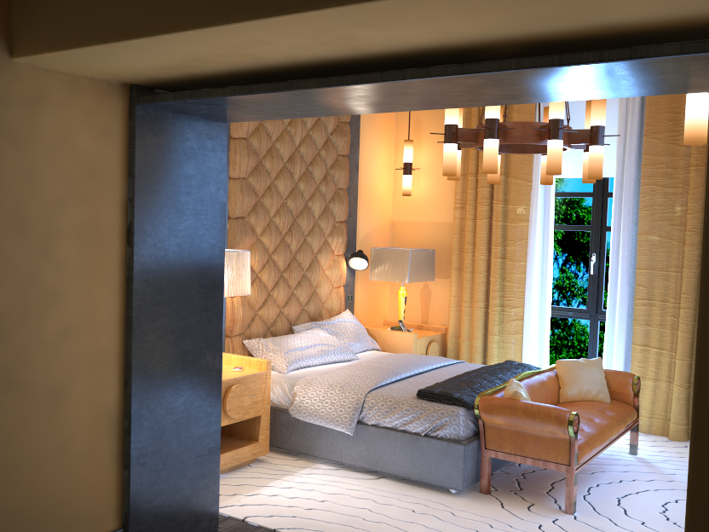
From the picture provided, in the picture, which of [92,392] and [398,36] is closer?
[398,36]

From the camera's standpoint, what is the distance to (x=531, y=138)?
452 centimetres

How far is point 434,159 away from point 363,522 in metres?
4.10

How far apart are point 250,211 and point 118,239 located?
243 centimetres

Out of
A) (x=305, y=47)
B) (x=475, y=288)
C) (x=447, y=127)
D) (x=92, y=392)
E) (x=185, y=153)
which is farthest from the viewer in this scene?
(x=475, y=288)

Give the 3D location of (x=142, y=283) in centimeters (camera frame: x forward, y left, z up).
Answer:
(345, 96, -8)

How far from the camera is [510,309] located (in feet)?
22.1

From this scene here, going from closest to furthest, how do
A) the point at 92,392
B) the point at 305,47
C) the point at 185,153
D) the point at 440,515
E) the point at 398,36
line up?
the point at 398,36 → the point at 305,47 → the point at 92,392 → the point at 185,153 → the point at 440,515

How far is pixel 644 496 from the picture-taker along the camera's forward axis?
4.61m

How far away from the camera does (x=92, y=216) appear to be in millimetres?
3258

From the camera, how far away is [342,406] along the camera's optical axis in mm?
4923

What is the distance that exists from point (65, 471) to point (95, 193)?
118 centimetres

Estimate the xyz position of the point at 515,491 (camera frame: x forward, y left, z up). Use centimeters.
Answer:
(464, -100, -140)

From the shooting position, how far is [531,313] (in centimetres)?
662

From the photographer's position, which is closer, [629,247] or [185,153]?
[185,153]

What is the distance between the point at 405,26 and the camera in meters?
2.24

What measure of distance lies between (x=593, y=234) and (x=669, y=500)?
2.75 metres

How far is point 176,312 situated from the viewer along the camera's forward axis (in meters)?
3.63

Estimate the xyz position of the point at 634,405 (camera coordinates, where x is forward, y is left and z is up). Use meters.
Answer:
(5.47, -2.05, -1.02)

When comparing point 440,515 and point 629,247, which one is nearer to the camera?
point 440,515

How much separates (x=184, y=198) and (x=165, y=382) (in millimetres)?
879

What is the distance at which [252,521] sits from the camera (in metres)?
4.06

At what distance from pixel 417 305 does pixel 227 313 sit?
2408mm
